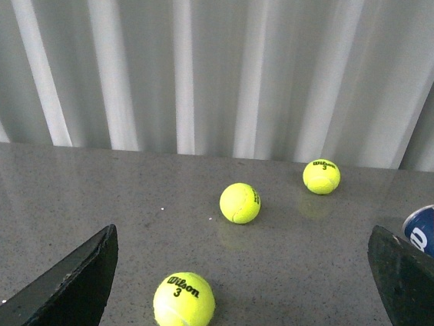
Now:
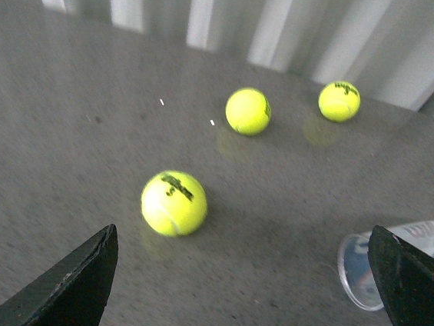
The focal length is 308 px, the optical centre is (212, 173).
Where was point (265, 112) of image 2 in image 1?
[254, 200]
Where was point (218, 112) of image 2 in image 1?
[214, 208]
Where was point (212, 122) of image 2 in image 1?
[210, 218]
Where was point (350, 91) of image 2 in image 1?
[328, 166]
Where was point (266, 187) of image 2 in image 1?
[270, 271]
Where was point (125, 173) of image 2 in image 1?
[136, 282]
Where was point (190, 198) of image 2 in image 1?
[196, 295]
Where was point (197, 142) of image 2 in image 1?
[198, 240]
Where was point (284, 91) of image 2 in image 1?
[271, 177]
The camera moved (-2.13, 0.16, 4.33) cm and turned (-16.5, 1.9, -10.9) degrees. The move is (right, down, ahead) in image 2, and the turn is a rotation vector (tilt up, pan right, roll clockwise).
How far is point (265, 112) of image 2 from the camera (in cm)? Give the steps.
Same point in image 1: (254, 200)
Lens distortion: small
With the camera's turn undone = (254, 200) rotated by (16.5, -1.9, 10.9) degrees = (247, 118)
Disparity in x = 247 − 265 = -18 px
Pixels from centre = 247 − 212 = 35 px
Depth = (focal length × move right − pixels from centre × move ahead) ÷ disparity = (308 × (-2.13) − 35 × 4.33) ÷ (-18) = (-656.04 − 151.55) ÷ (-18) = -807.59 ÷ (-18) = 44.9 cm
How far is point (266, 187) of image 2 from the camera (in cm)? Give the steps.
Same point in image 1: (270, 271)
Lens distortion: small
With the camera's turn undone = (270, 271) rotated by (16.5, -1.9, 10.9) degrees = (247, 187)
Disparity in x = 247 − 266 = -19 px
Pixels from centre = 247 − 212 = 35 px
Depth = (focal length × move right − pixels from centre × move ahead) ÷ disparity = (308 × (-2.13) − 35 × 4.33) ÷ (-19) = (-656.04 − 151.55) ÷ (-19) = -807.59 ÷ (-19) = 42.5 cm
